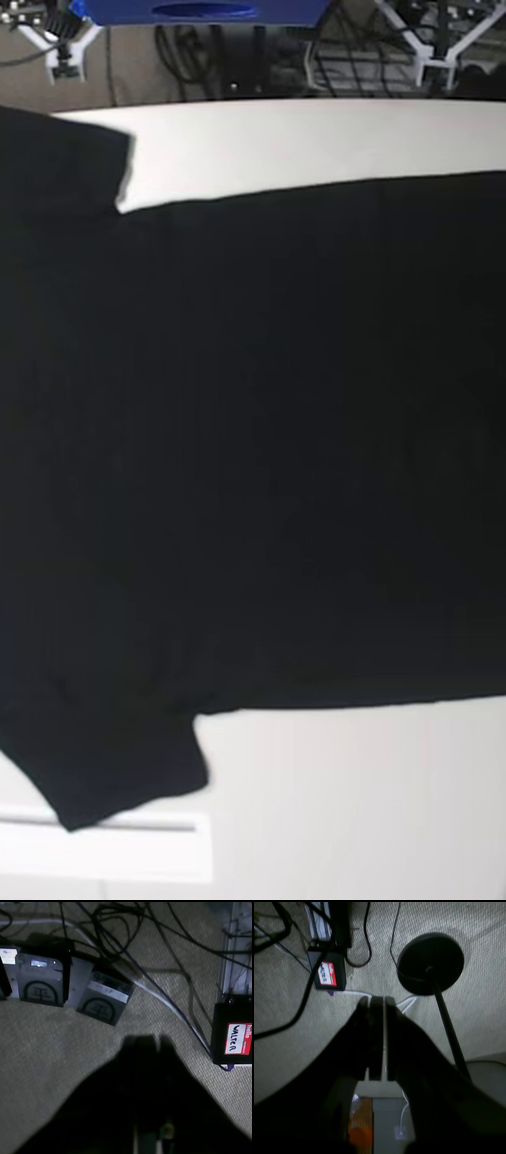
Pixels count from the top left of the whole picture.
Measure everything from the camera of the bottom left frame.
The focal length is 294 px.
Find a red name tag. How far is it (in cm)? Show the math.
Pixel: (238, 1038)
Opposite edges: (236, 1054), (241, 1022)
Size in the image = sqrt((241 - 236)^2 + (1054 - 1022)^2) = 32 px
Physical size ≈ 6.7 cm
Distance from the camera = focal length * physical size / size in the image = 294 * 6.7 / 32 = 61.6 cm
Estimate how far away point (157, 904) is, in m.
0.528
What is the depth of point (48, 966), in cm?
55.7
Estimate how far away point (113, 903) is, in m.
0.527
